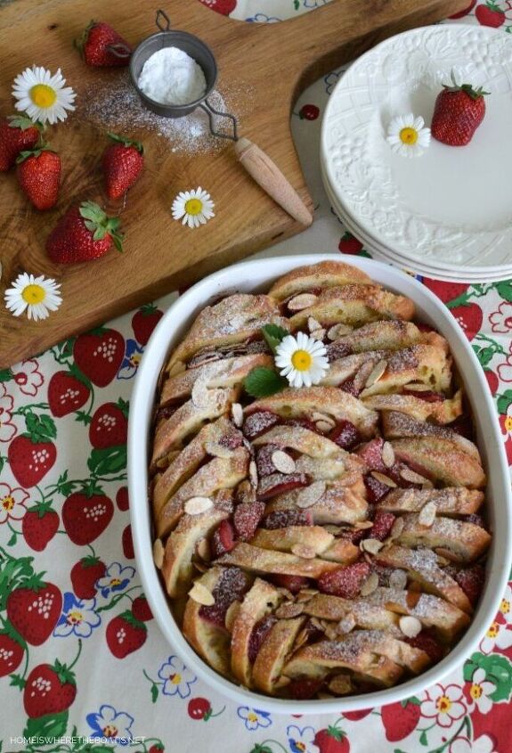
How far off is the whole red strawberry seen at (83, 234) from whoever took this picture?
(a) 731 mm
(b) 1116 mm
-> (a)
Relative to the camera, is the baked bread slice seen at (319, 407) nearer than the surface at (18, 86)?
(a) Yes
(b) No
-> (a)
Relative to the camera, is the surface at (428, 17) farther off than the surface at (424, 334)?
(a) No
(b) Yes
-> (b)
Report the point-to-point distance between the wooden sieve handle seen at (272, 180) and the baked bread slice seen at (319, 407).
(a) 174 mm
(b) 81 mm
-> (a)
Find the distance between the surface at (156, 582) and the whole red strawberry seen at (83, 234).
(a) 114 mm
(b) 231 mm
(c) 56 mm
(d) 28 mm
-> (b)
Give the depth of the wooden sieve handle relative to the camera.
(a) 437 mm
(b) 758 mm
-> (b)
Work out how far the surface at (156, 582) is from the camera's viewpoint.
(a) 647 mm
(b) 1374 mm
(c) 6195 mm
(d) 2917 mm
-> (a)
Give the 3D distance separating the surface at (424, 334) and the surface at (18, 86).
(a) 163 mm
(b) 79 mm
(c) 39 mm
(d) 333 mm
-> (d)
